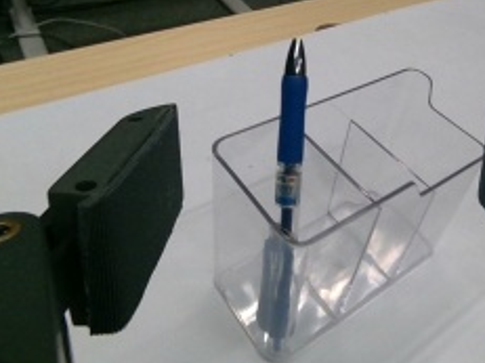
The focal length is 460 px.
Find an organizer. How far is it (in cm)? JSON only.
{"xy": [393, 160], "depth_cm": 22.6}
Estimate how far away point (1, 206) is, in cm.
26.7
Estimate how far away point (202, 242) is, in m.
0.268
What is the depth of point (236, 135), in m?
0.192
